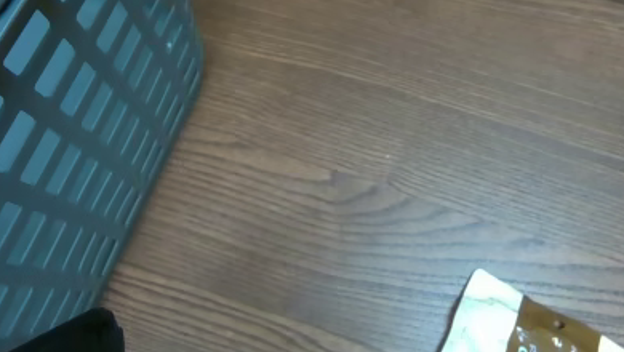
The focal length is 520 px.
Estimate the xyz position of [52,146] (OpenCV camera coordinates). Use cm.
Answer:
(-12.1, -1.4, 26.6)

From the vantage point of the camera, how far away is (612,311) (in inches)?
15.47

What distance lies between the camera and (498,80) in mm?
452

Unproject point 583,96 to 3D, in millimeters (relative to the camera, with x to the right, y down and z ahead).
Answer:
(248, -72, 442)

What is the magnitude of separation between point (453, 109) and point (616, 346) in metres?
0.235

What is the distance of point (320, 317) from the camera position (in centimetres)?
41.0

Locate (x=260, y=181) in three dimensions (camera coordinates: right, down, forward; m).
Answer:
(-0.041, 0.004, 0.442)

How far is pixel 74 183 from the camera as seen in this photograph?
29.6cm

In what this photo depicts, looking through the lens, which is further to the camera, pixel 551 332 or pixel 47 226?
pixel 551 332

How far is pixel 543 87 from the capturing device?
447 millimetres

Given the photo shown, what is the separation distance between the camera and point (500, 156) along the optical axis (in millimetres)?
433

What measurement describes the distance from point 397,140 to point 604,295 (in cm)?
21.3

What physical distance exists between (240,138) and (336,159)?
83 mm

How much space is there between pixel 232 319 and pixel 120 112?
0.600 ft

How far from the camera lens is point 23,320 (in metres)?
0.298

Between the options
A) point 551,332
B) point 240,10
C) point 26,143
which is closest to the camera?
point 26,143

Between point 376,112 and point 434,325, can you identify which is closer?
point 434,325

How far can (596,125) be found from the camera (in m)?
0.434

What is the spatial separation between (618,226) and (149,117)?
37.7cm

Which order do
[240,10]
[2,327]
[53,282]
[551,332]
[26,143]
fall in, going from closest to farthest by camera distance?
1. [26,143]
2. [2,327]
3. [53,282]
4. [551,332]
5. [240,10]

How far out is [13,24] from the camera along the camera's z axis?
0.616 ft

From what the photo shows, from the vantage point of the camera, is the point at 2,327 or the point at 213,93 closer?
the point at 2,327
